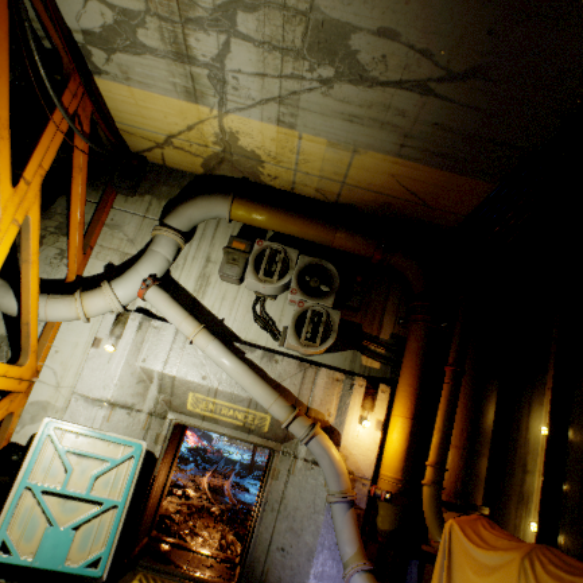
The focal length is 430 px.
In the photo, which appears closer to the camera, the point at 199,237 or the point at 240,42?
the point at 240,42

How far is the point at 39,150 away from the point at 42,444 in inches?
167

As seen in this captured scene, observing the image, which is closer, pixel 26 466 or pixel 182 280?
pixel 26 466

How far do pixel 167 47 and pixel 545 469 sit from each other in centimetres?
767

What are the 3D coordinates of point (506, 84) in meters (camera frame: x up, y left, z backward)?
(2.33, -2.42, -5.02)

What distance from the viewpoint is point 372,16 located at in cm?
468

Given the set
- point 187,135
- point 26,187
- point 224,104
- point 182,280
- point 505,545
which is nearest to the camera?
point 505,545

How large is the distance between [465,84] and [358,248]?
333 centimetres

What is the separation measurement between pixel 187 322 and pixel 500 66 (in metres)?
5.57

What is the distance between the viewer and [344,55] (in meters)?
5.22

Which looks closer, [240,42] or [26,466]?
[240,42]

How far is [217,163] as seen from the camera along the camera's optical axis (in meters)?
8.16

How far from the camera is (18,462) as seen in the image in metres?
6.80

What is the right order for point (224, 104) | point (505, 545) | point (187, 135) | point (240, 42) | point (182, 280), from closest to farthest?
point (505, 545)
point (240, 42)
point (224, 104)
point (187, 135)
point (182, 280)

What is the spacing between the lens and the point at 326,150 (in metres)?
6.95

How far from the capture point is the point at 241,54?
5.59 m

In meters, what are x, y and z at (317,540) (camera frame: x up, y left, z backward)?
(-3.90, -0.39, -6.63)

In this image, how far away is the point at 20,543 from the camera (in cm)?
566

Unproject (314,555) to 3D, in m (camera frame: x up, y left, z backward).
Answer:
(-4.09, -0.35, -6.56)

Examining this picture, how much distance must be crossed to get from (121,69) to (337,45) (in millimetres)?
3348

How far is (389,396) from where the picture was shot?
777 cm

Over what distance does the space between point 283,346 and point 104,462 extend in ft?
11.5

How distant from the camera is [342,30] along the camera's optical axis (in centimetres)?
491
